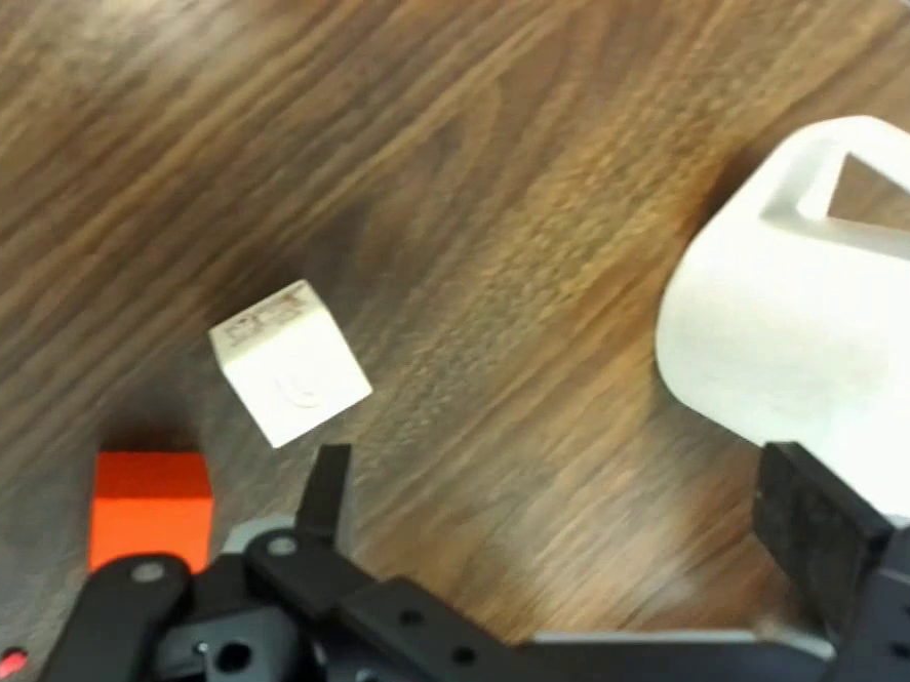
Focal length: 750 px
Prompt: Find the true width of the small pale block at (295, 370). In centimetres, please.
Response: 3.1 centimetres

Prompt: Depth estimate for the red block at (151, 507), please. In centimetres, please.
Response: 19.5 centimetres

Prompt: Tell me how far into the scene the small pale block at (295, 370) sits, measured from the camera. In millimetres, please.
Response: 196 millimetres

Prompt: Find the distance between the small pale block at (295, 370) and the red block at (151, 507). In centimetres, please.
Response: 5.1 centimetres

